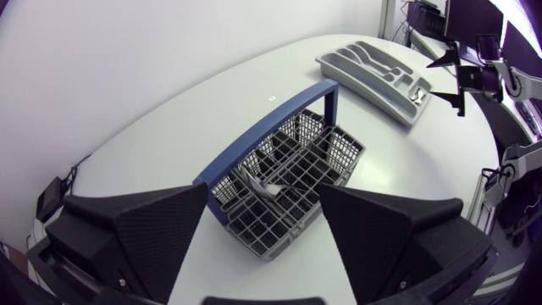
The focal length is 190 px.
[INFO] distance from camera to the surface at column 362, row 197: 0.066 metres
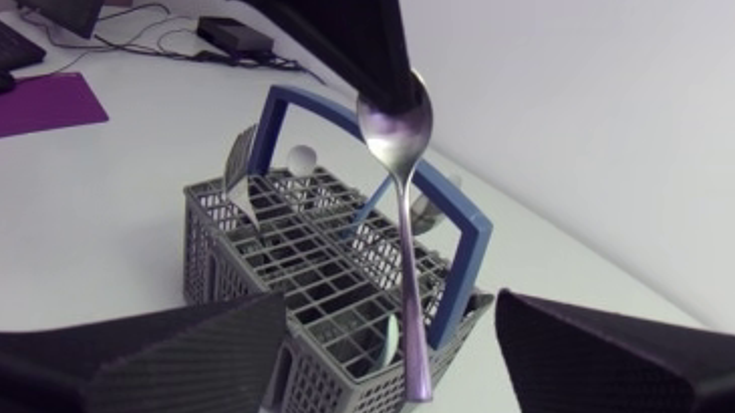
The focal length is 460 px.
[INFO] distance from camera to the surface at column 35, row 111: 0.593 metres
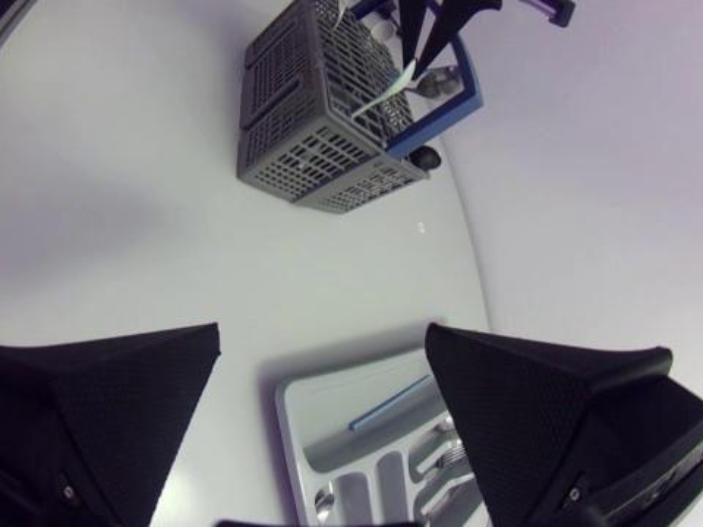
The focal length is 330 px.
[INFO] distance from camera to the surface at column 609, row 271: 0.554 metres
